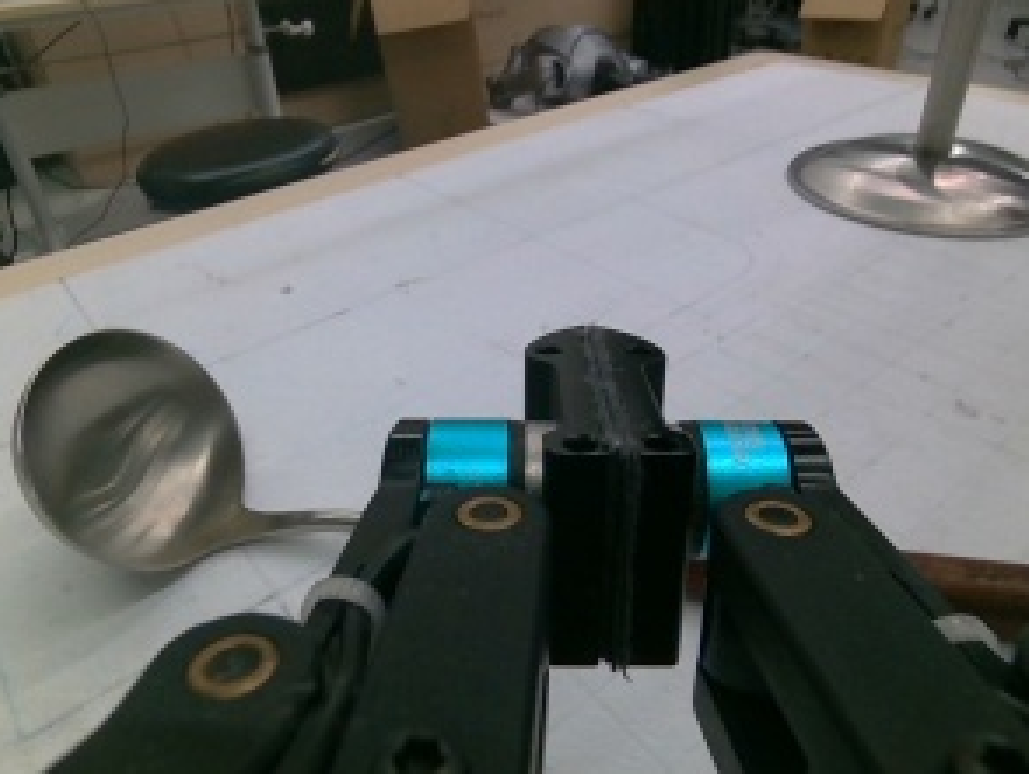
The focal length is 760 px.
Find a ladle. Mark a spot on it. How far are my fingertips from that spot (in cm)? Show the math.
Where the fingertips would meet: pixel (579, 407), depth ≈ 11.4 cm
Ladle: pixel (131, 460), depth ≈ 21.3 cm
Ahead = object depth - fingertip depth = 21.3 - 11.4 = 9.9 cm
Right of the fingertips ≈ -11.8 cm
Down from the fingertips ≈ 2.2 cm
Straight-line distance = √(ahead² + right² + down²) = √(9.9² + (-11.8)² + 2.2²) = 15.6 cm
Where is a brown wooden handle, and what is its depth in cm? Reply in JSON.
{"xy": [1013, 593], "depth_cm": 17.9}
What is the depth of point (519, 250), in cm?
37.9
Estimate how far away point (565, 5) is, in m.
3.119
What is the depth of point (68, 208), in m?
2.112
